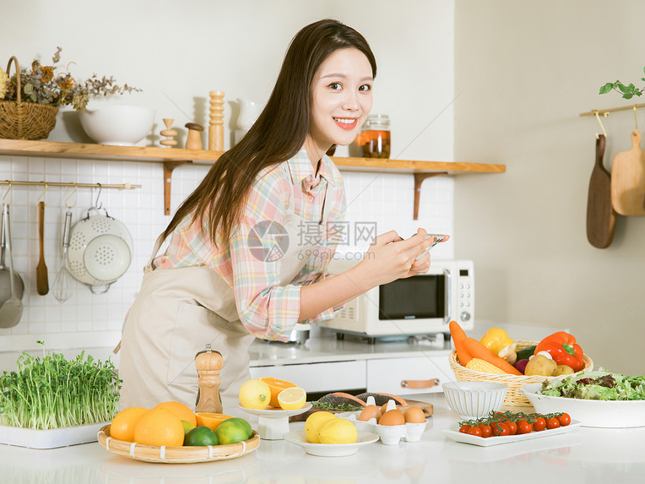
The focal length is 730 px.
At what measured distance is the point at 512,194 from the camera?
3039mm

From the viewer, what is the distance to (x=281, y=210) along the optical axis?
4.34 ft

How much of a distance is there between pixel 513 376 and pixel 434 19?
2299mm

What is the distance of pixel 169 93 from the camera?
2.79 m

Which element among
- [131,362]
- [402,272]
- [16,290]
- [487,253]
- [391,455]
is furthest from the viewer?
[487,253]

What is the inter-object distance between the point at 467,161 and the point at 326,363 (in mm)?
1290

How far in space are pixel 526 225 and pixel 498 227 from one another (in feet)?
0.57

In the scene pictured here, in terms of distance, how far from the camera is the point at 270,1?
9.69 ft

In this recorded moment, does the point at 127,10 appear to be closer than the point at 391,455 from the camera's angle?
No

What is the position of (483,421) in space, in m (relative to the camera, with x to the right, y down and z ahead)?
(0.27, 0.30, 1.21)

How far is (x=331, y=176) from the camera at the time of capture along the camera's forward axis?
1.55 metres

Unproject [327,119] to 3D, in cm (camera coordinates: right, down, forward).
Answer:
(1, -23, 138)

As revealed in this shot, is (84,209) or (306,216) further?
(84,209)

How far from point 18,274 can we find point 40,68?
2.34ft

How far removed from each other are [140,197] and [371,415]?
1826 mm

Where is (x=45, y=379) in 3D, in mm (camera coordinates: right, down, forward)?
(-415, 206, 1080)

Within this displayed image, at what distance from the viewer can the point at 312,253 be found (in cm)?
155

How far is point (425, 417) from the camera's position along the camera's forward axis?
4.25 feet

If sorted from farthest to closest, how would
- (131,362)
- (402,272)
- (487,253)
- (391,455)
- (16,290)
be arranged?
(487,253), (16,290), (131,362), (402,272), (391,455)

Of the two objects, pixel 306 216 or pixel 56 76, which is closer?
pixel 306 216

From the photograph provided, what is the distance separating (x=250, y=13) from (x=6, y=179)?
1145 millimetres

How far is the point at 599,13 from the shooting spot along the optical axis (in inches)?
102

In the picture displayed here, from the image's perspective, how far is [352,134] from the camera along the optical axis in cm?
141
